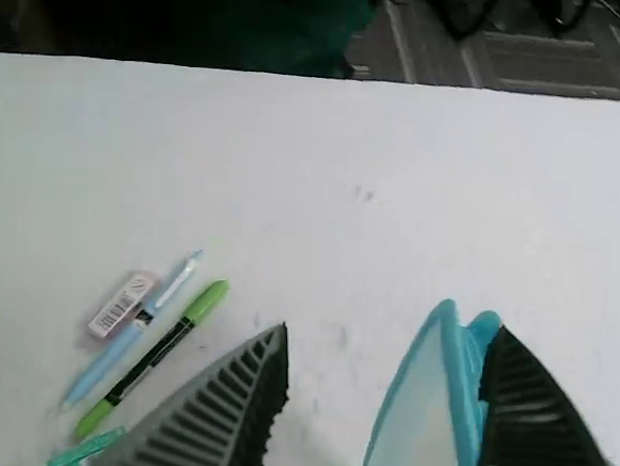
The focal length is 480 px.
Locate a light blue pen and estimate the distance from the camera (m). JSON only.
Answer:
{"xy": [131, 338], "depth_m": 0.343}

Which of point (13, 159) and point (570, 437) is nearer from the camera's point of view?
point (570, 437)

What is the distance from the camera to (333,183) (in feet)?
1.460

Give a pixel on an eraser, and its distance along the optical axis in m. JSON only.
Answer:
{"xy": [121, 306], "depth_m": 0.346}

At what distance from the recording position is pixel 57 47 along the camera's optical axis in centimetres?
124.3

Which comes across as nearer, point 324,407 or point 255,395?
point 255,395

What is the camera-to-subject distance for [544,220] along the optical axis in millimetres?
464

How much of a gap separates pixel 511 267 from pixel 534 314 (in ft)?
0.147

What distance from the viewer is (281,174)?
0.440 meters

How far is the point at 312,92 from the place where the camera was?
495 millimetres

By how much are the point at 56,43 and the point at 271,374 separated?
1405 mm

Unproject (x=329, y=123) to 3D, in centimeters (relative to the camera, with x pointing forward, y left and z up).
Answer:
(47.9, -1.9, 10.8)

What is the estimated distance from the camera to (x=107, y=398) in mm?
321

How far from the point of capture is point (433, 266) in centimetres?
42.0

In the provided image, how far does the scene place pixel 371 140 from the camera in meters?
0.477

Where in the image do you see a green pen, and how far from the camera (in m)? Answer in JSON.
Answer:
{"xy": [157, 354], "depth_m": 0.339}

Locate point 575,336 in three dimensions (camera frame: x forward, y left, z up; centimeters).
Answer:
(41.0, -22.6, -8.8)

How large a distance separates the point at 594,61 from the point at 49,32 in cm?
177.1

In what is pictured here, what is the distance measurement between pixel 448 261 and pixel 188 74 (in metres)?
0.308
